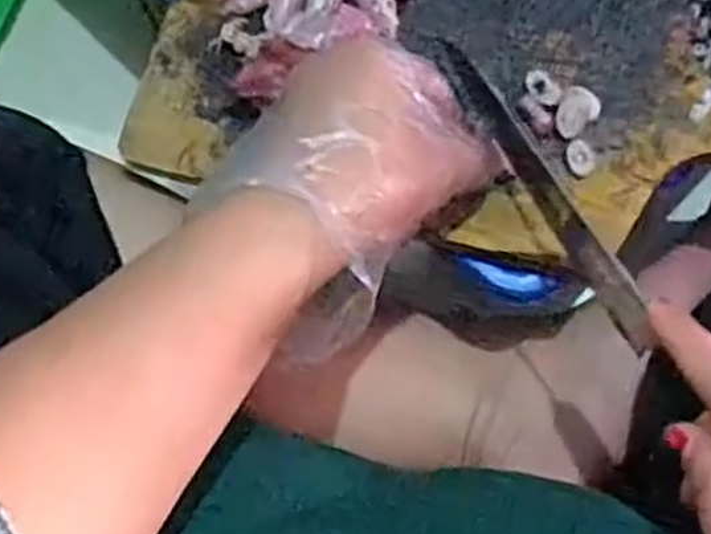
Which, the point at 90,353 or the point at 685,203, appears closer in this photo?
the point at 90,353

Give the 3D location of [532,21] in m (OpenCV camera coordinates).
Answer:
(0.086, -0.118, 0.455)

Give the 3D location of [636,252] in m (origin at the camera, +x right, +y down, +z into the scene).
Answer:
(0.168, -0.009, 0.563)

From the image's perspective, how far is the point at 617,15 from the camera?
0.453m

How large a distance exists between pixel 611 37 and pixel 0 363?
305mm

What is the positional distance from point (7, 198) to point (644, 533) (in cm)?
30.0

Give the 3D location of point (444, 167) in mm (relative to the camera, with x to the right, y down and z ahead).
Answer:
(35, -38, 369)

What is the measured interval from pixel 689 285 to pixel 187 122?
0.874 ft

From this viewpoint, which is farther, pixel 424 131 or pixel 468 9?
pixel 468 9

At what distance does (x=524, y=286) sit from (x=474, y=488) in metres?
0.097

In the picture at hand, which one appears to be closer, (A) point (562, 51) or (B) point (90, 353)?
(B) point (90, 353)

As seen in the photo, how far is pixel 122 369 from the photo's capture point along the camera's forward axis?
1.004 ft

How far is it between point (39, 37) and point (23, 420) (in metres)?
0.404

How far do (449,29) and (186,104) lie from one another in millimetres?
129

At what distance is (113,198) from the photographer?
45.9cm

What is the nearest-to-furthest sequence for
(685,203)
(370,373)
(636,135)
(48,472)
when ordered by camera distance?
1. (48,472)
2. (636,135)
3. (370,373)
4. (685,203)

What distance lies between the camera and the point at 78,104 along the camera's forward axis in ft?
2.136

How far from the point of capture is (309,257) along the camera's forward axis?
329mm

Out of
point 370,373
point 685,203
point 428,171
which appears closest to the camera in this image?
point 428,171

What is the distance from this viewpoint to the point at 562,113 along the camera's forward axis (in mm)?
428

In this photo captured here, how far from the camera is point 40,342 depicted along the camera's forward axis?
0.314 m

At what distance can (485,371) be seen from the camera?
483 mm

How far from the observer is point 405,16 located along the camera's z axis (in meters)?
0.455
